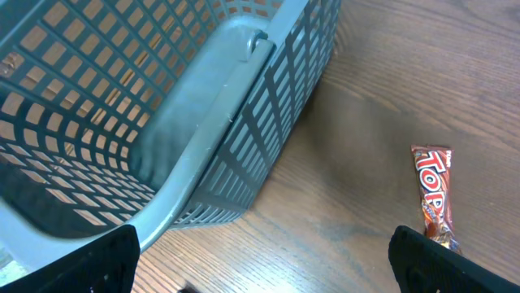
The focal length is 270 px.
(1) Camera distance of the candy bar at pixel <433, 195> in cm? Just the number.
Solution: 33.5
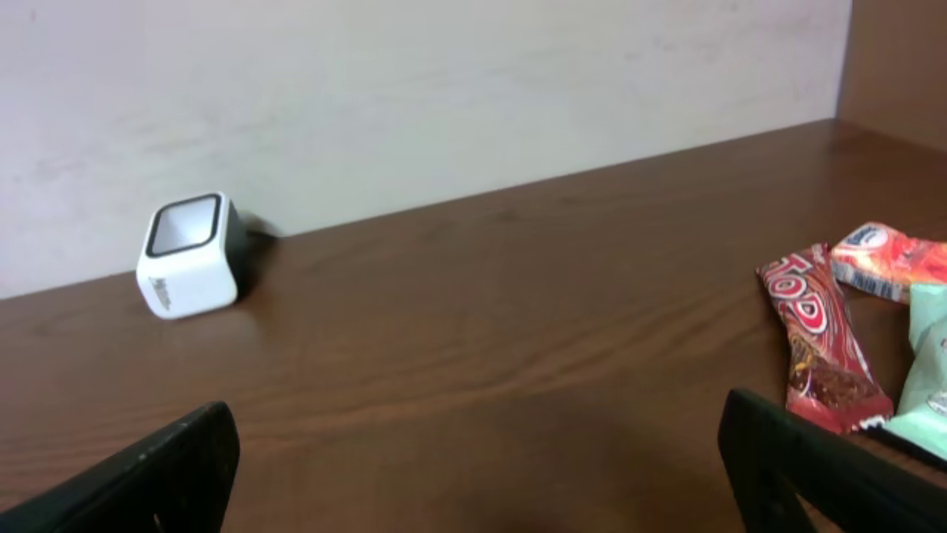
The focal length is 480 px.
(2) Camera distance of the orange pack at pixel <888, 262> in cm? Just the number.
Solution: 32.9
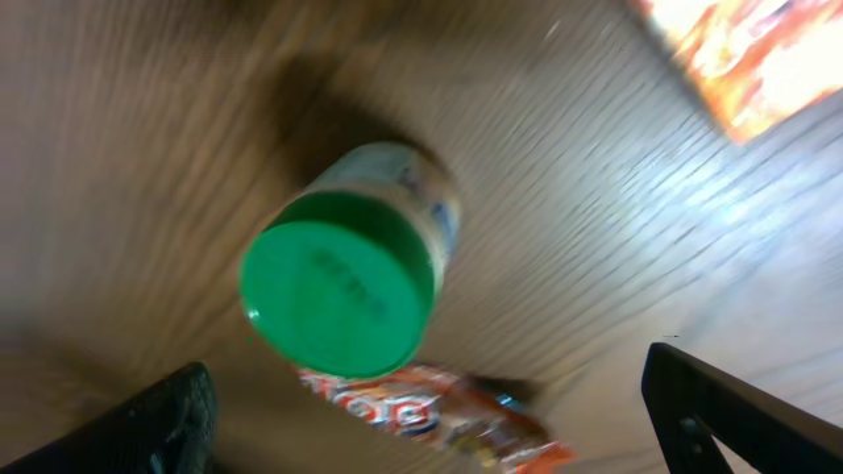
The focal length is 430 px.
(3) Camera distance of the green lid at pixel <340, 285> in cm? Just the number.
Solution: 13.5
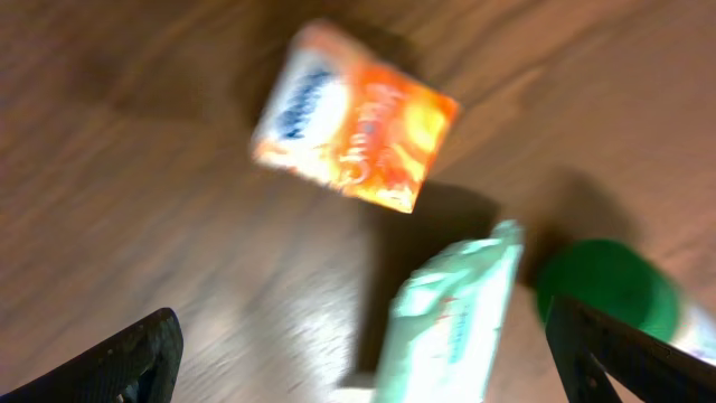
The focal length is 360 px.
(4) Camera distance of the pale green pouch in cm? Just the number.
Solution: 16.9
